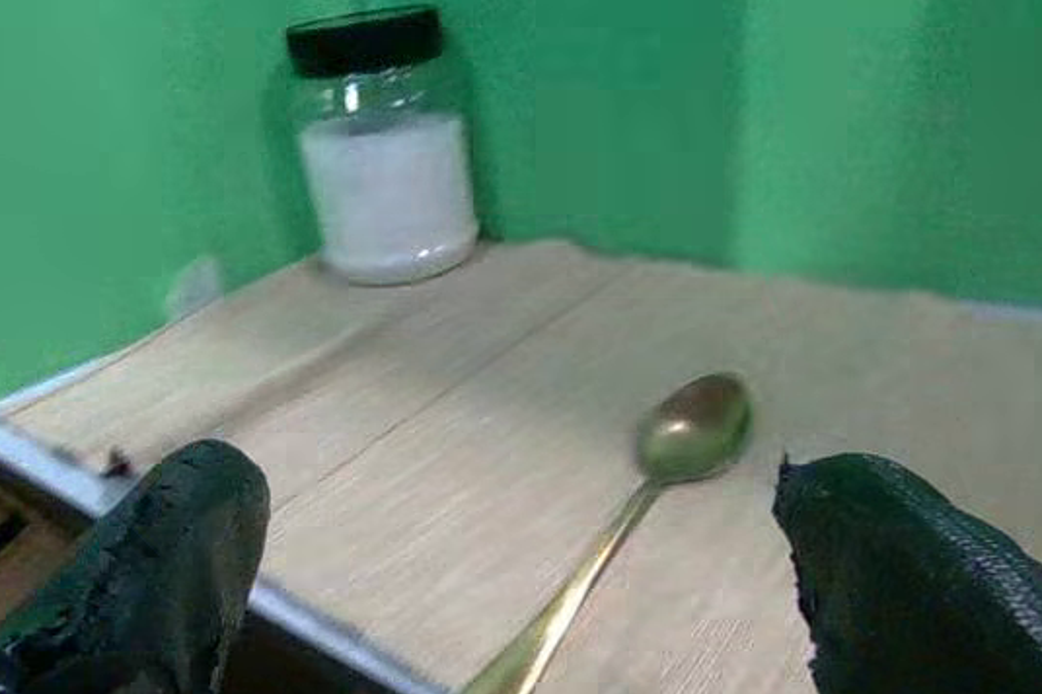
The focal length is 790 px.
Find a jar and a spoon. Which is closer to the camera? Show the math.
Jar: at (380, 119), depth: about 47.3 cm
Spoon: at (692, 437), depth: about 30.0 cm
Compare the depths: 30.0 < 47.3
Closer to the camera: spoon
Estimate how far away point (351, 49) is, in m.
0.444
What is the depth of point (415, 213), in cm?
50.1
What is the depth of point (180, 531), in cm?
7.5
